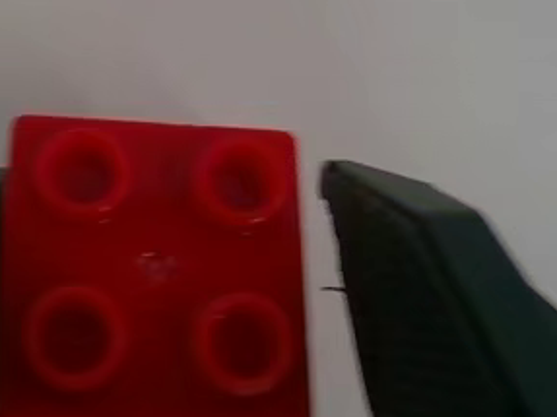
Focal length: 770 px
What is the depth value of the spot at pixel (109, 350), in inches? 3 in.
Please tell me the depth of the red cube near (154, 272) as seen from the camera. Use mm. 82 mm.
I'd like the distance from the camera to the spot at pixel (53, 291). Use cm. 8 cm.
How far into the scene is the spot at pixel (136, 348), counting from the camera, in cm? 8 cm.
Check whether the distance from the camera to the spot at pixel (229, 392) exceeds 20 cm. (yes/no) No.
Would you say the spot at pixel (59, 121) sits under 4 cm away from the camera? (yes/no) No.
